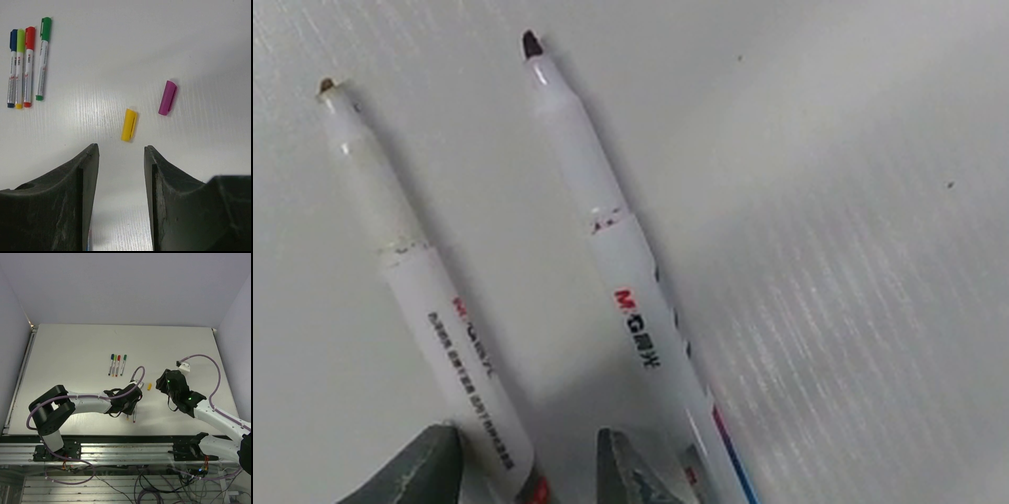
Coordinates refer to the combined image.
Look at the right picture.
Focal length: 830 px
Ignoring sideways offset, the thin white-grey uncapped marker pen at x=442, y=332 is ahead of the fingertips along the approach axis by 1.2 cm.
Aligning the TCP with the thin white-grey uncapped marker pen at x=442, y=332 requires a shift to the left.
